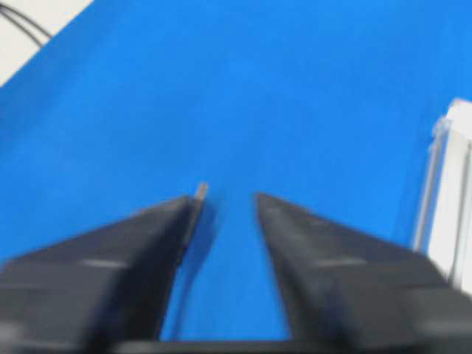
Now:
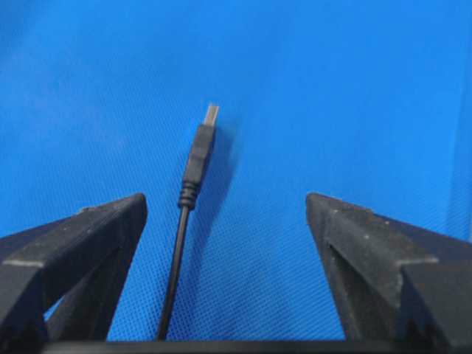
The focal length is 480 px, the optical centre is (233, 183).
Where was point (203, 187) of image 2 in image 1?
[190, 248]
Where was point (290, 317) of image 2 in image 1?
out of view
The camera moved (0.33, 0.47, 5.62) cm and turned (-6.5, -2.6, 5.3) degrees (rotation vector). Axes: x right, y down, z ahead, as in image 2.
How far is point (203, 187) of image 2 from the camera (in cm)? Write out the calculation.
Same point in image 1: (190, 248)
Lens distortion: small
Corrected for the turn = (190, 248) rotated by (6.5, 2.6, -5.3) degrees = (216, 196)
Disparity in x = 216 - 203 = 13 px
Pixels from centre = 216 - 233 = -17 px
Depth = (focal length * move right - pixels from centre * move ahead) / disparity = (480 * 0.33 - (-17) * 5.62) / 13 = (158.4 - (-95.54)) / 13 = 253.94 / 13 = 19.5 cm
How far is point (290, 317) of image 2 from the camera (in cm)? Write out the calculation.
Same point in image 1: out of view, so can't triangulate
Estimated depth ~ 17.5 cm
